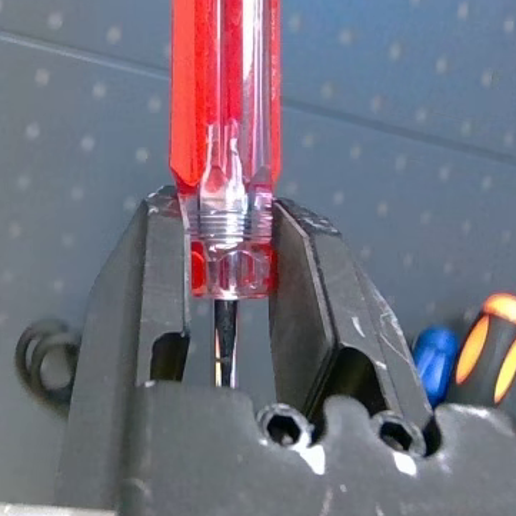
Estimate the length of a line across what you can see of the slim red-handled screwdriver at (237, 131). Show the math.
Actual size ≈ 2.2 cm
Endpoints: (170, 131), (279, 131)
Size in the image = 279 − 170 = 109 px
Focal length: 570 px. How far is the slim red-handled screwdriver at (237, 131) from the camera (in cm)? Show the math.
Depth = focal length × actual size ÷ size in the image = 570 × 2.2 ÷ 109 = 11.5 cm
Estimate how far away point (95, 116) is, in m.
0.238
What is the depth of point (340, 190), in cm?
25.9
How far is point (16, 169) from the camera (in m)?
0.243
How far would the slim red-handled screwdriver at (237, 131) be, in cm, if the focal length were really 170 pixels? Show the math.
Depth = focal length × actual size ÷ size in the image = 170 × 2.2 ÷ 109 = 3.4 cm
